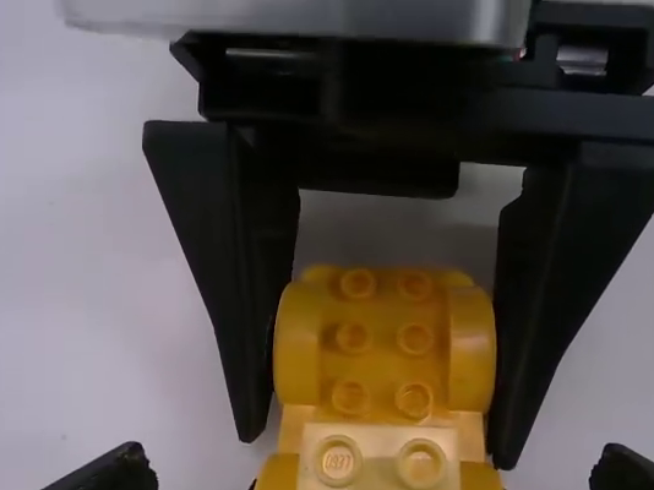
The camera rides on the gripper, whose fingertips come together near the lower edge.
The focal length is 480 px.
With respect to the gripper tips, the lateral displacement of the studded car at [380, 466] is 2 millimeters to the right.
